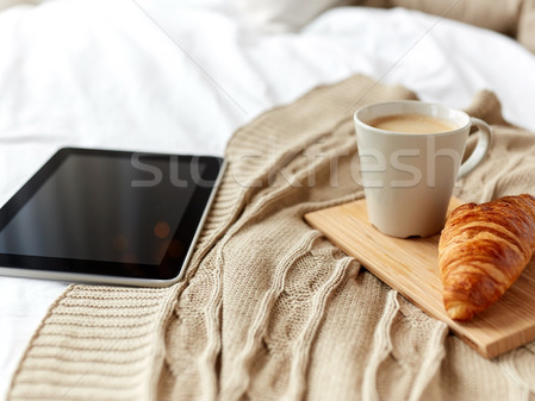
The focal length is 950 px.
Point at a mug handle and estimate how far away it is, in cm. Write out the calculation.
Position in the image: (478, 149)
Edge pixels: (465, 175), (486, 123)
Apparent size = √((486 − 465)² + (175 − 123)²) = 56 px
Real size ≈ 4.8 cm
Depth = focal length × real size ÷ apparent size = 950 × 4.8 ÷ 56 = 81.4 cm
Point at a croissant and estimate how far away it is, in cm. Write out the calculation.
Position in the image: (486, 251)
Edge pixels: (447, 314), (526, 194)
Apparent size = √((526 − 447)² + (314 − 194)²) = 144 px
Real size ≈ 10.2 cm
Depth = focal length × real size ÷ apparent size = 950 × 10.2 ÷ 144 = 67.3 cm
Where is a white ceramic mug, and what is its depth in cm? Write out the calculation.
Position in the image: (414, 165)
Edge pixels: (383, 232), (442, 105)
Apparent size = √((442 − 383)² + (232 − 105)²) = 140 px
Real size ≈ 11.1 cm
Depth = focal length × real size ÷ apparent size = 950 × 11.1 ÷ 140 = 75.3 cm
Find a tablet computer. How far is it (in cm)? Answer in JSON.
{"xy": [99, 219], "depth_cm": 78.7}
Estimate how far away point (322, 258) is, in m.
0.747
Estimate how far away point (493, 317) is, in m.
0.662
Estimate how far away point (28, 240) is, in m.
0.752
